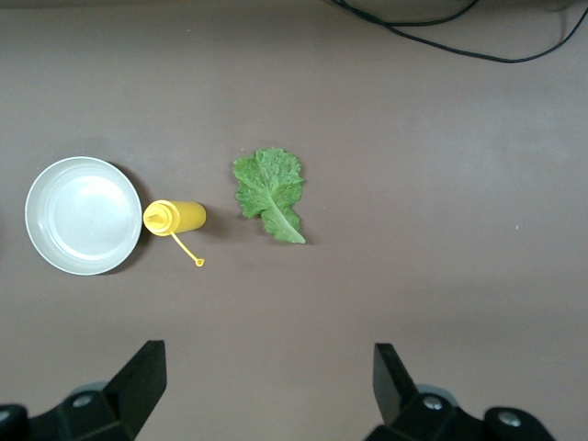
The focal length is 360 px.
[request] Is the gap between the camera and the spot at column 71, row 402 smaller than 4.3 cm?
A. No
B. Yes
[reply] A.
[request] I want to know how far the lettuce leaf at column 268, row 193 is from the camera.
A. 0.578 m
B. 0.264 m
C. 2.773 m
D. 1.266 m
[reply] A.
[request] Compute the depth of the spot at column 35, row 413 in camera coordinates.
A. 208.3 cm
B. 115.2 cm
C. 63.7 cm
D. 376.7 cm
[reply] C.
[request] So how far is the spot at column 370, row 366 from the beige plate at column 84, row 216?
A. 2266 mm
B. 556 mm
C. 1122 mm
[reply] B.
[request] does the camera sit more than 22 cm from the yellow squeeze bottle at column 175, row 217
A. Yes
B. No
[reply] A.
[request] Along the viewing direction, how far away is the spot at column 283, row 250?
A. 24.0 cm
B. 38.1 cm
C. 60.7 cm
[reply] C.
